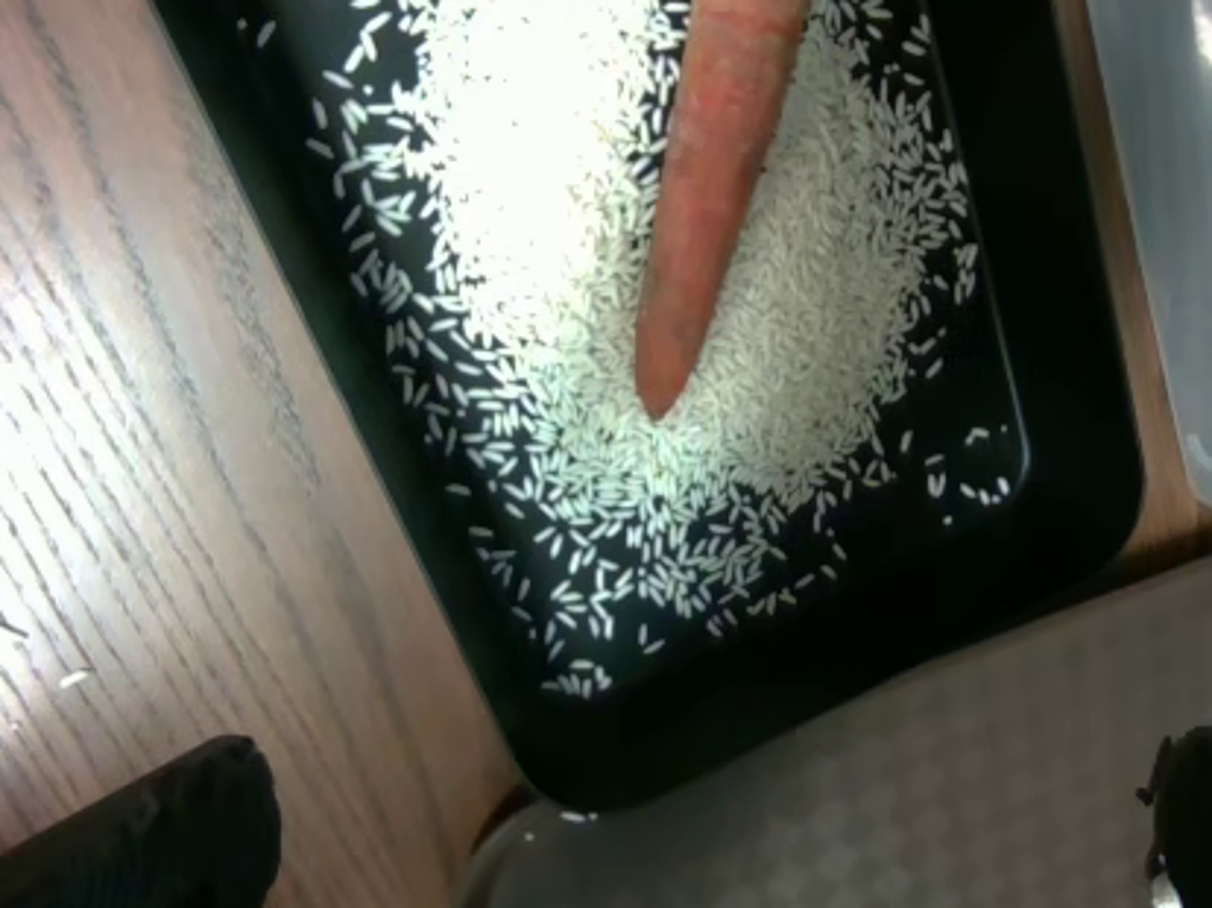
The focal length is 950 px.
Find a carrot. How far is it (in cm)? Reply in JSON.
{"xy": [750, 4], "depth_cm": 21.5}
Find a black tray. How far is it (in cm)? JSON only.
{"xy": [947, 581], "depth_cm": 29.3}
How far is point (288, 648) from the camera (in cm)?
25.0
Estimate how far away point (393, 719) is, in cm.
26.3
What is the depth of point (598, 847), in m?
0.290
